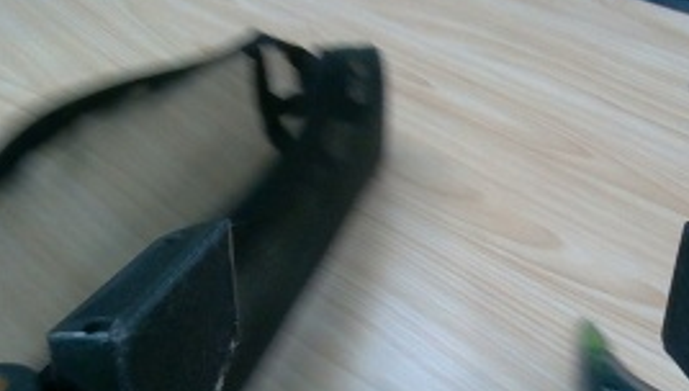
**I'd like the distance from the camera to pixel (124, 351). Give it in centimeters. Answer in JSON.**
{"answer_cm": 6.4}

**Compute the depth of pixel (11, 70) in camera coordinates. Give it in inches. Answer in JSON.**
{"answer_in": 14.2}

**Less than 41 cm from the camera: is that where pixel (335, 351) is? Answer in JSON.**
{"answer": true}

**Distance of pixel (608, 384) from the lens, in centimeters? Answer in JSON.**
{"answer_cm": 16.8}

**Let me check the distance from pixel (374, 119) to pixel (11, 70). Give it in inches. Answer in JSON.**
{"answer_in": 9.5}

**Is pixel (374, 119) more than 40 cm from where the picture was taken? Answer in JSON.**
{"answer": false}

